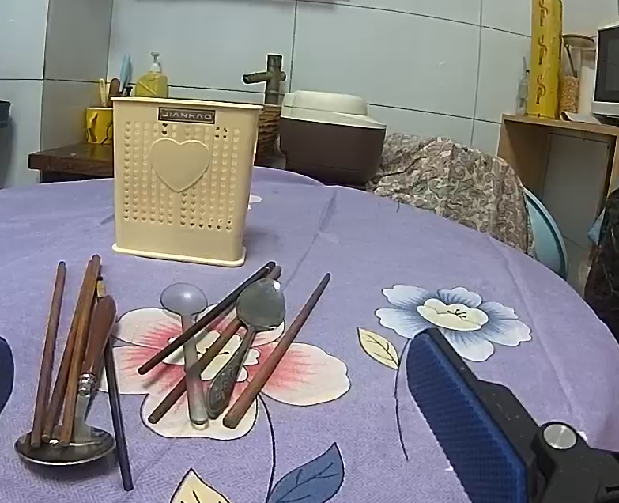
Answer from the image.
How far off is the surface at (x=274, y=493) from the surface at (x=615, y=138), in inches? approximately 43.3 in
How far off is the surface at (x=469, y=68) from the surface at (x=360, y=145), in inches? approximately 26.6 in
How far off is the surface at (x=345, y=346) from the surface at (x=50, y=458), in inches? approximately 8.6 in
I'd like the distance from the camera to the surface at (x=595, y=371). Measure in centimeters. approximately 33.0 cm
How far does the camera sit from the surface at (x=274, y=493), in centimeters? approximately 20.2 cm
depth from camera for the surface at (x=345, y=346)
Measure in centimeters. approximately 35.0 cm
